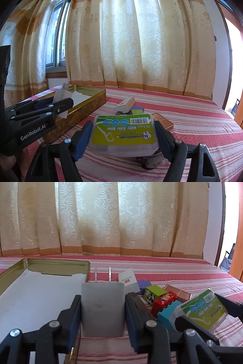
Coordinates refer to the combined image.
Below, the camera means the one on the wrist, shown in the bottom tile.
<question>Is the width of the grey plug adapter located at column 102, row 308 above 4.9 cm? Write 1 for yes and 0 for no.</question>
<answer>0</answer>
